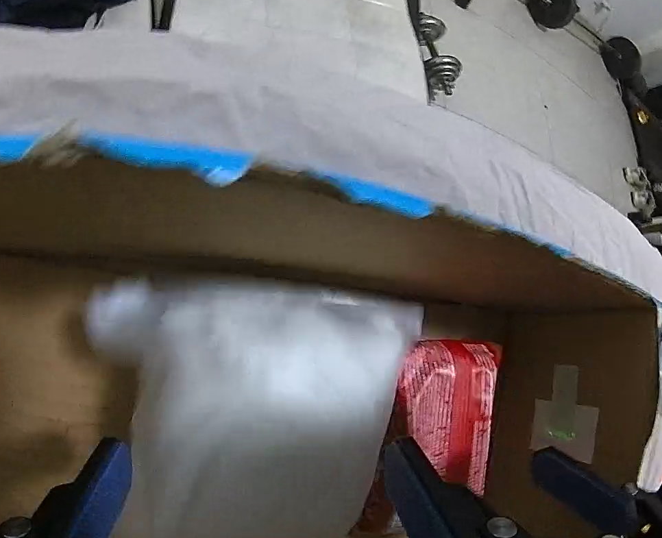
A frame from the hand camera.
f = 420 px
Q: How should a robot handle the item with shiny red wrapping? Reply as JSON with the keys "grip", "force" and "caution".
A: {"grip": "pinch across the sides of the wrapping", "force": "gentle", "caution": "avoid crushing the contents or tearing the wrapping"}
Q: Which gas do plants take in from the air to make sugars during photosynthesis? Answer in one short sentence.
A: Plants take in carbon dioxide.
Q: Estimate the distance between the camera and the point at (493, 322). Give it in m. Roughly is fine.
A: 0.24
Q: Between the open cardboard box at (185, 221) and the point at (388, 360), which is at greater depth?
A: point at (388, 360)
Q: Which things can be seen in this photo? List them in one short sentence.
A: There is an open cardboard box with a white plastic bag and a red packet inside, some pale cloth, dark gripper fingers, and weights on a tiled floor.
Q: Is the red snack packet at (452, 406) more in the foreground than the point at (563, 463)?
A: Nope.
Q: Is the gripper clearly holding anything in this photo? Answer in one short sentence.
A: No, nothing is clearly held between the gripper's fingers.
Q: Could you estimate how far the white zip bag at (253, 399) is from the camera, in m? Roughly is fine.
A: 0.12
